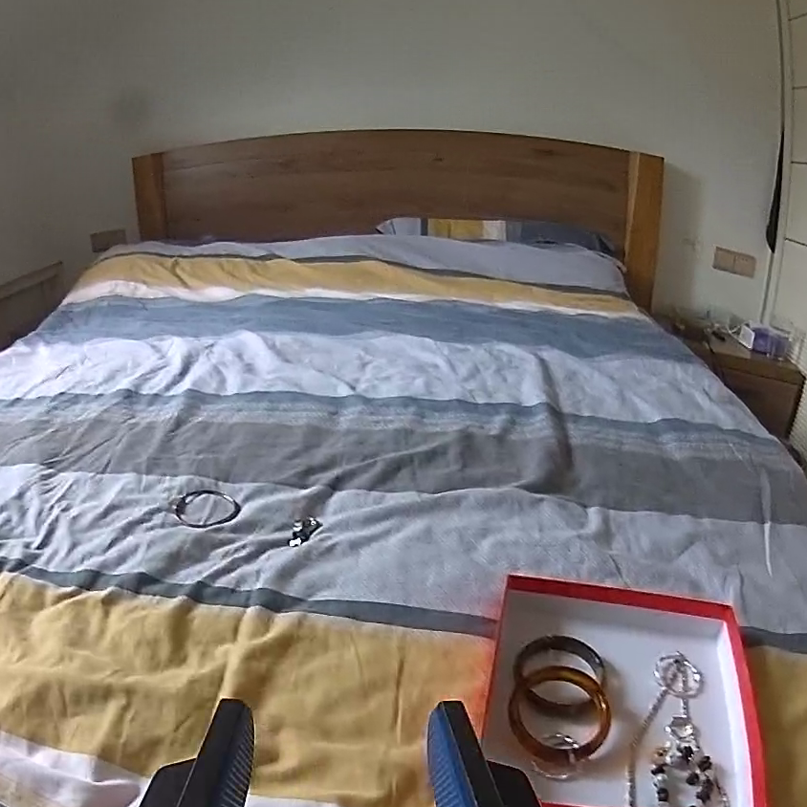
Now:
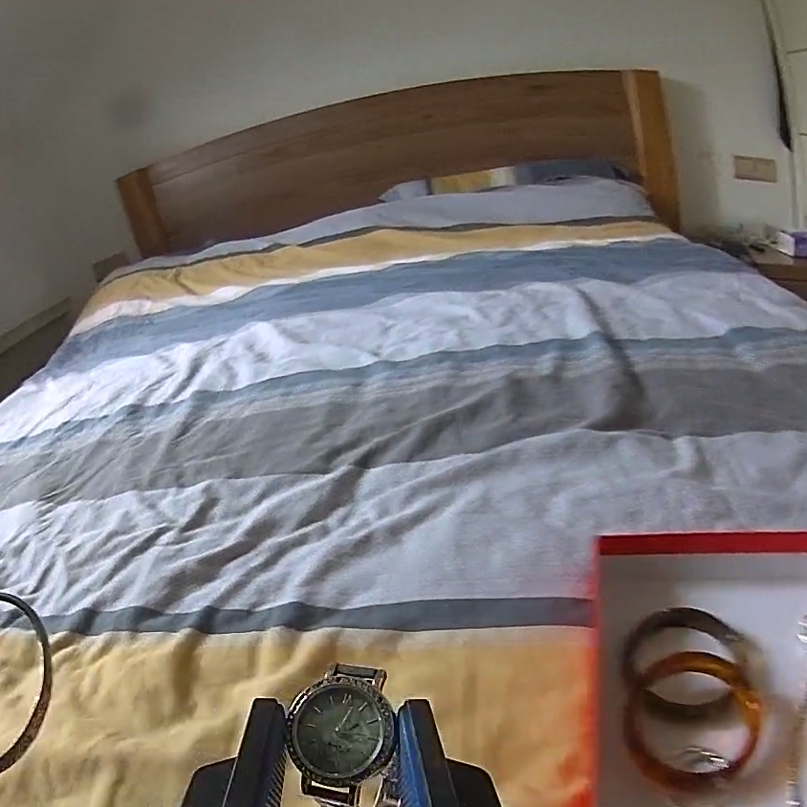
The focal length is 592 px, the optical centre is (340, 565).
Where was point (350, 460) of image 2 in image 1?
[323, 480]
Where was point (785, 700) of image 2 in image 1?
[633, 713]
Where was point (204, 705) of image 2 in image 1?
[194, 657]
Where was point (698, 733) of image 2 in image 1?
[562, 724]
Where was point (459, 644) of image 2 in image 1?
[395, 637]
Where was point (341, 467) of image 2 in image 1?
[315, 485]
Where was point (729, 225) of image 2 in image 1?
[697, 309]
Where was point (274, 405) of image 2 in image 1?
[259, 418]
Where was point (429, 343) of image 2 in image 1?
[399, 386]
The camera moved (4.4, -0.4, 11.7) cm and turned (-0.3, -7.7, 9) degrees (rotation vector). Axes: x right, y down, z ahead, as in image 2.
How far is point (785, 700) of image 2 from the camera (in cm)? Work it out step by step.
Same point in image 1: (633, 713)
Lens distortion: too large to triangulate
Depth by eye ≈ 25.1 cm
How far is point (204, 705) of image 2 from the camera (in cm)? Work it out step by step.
Same point in image 1: (194, 657)
Lens distortion: small
Corrected for the turn = (194, 657) rotated by (0.3, 7.7, -9) degrees = (291, 667)
Parallax in x = 291 - 204 = 87 px
Pixels from centre = 291 - 340 = -49 px
Depth = (focal length × move right - pixels from centre × move ahead) / parallax = (592 × 4.4 - (-49) × 11.7) / 87 = (2604.8 - (-573.3)) / 87 = 3178.1 / 87 = 36.5 cm
